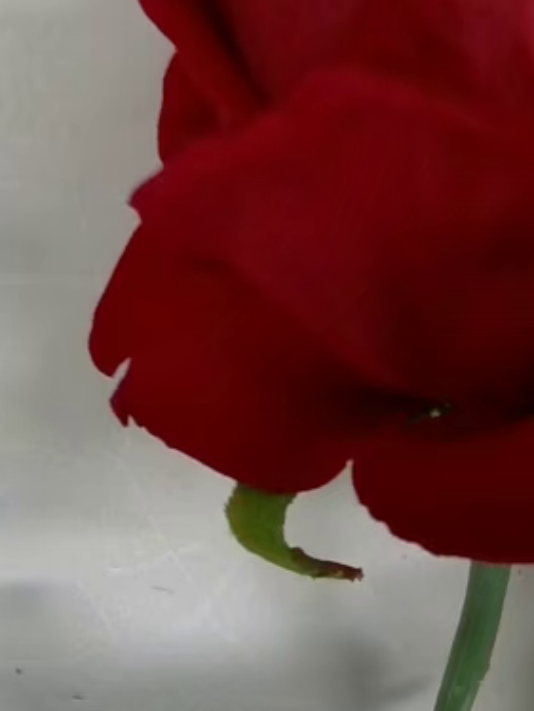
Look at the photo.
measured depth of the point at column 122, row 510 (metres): 0.12
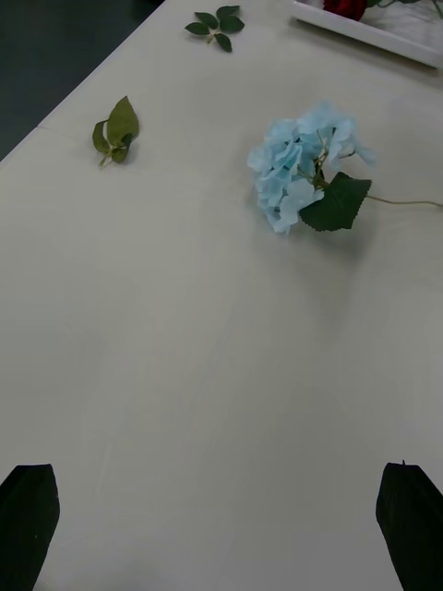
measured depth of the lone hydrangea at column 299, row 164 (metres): 0.43
